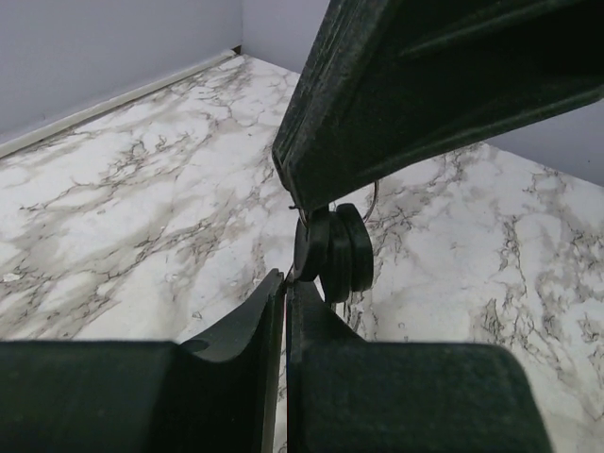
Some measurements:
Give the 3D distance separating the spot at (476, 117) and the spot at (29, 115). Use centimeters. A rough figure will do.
52 cm
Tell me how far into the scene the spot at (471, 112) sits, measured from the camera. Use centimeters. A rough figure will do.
9 cm
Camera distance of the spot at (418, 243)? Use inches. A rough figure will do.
15 in
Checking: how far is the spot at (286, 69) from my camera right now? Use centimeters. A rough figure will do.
64 cm
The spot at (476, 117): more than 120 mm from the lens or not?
no
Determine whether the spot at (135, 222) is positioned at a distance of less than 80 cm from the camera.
yes
